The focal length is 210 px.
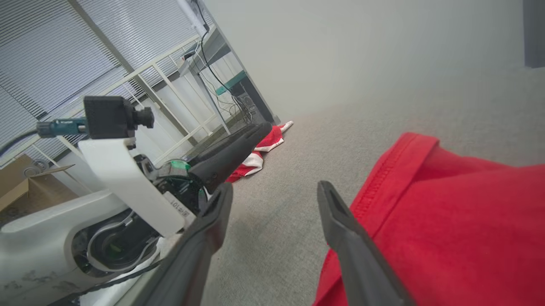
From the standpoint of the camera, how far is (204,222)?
8.1cm

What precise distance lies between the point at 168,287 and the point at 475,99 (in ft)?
1.145

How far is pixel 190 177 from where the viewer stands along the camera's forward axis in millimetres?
160

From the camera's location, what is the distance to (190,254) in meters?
0.069

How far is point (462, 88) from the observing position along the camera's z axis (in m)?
0.262

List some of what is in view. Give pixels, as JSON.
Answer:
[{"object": "cardboard box", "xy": [17, 187]}, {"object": "red cloth", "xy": [447, 221]}]

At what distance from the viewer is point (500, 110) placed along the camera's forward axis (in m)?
0.207

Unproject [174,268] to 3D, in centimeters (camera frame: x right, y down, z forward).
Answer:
(-3.0, 3.0, 6.3)

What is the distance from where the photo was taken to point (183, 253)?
69 mm

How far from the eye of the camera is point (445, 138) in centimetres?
21.9

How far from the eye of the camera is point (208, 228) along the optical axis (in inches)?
3.11

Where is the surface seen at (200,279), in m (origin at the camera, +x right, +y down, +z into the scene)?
(-0.023, 0.036, 0.068)
